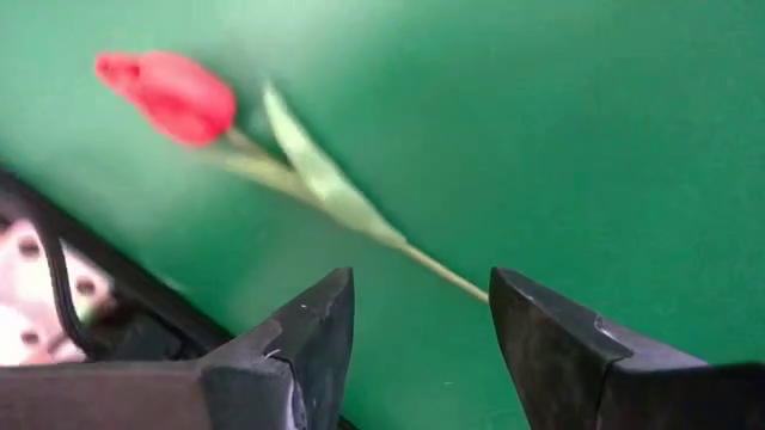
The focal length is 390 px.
lateral move to align with the red tulip seen at [167, 97]:
Left 10 centimetres.
the red tulip seen at [167, 97] up/down from approach axis (gripper frame):
Up 5 centimetres.
gap fingertips the stem seen at [445, 274]:
12 centimetres.
forward distance from the fingertips along the approach axis to the red tulip seen at [167, 97]:
6 centimetres.
